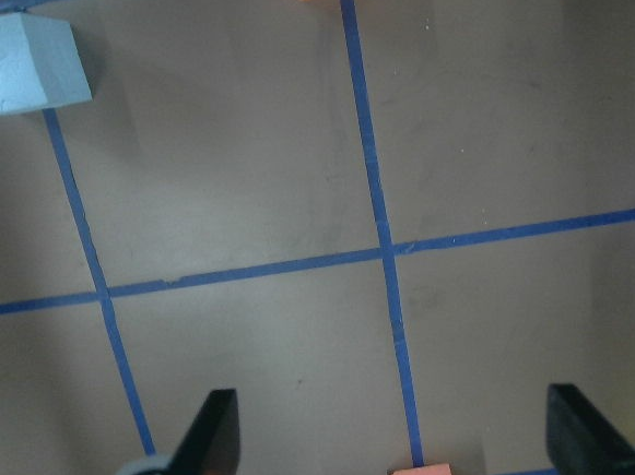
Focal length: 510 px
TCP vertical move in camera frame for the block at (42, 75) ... up
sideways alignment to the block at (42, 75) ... 21.8 cm left
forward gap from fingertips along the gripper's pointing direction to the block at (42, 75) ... 19.1 cm
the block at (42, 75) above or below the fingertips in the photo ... above
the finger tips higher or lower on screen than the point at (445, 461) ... higher
